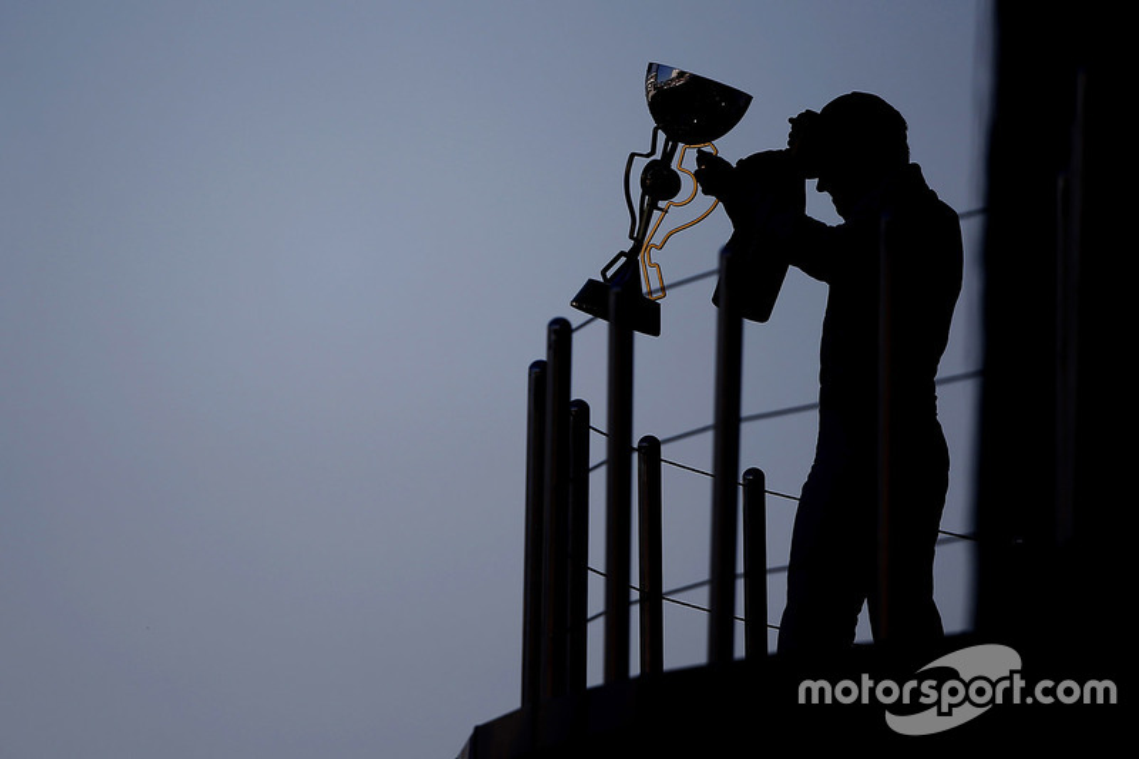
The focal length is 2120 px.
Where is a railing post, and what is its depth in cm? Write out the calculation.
Pixel: (725, 467)
Opposite edges: (722, 661), (731, 248)
Span in pixels = √((731 − 722)² + (661 − 248)²) = 413 px
Real span ≈ 95.3 cm
Distance from the camera = focal length × real span / span in pixels = 2120 × 95.3 / 413 = 489.2 cm
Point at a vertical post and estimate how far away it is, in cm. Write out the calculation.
Pixel: (883, 436)
Opposite edges: (883, 214), (887, 641)
Span in pixels = √((887 − 883)² + (641 − 214)²) = 427 px
Real span ≈ 96.3 cm
Distance from the camera = focal length × real span / span in pixels = 2120 × 96.3 / 427 = 478.1 cm
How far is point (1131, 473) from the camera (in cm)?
445.3
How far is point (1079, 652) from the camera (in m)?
4.404
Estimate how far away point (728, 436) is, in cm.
485.8
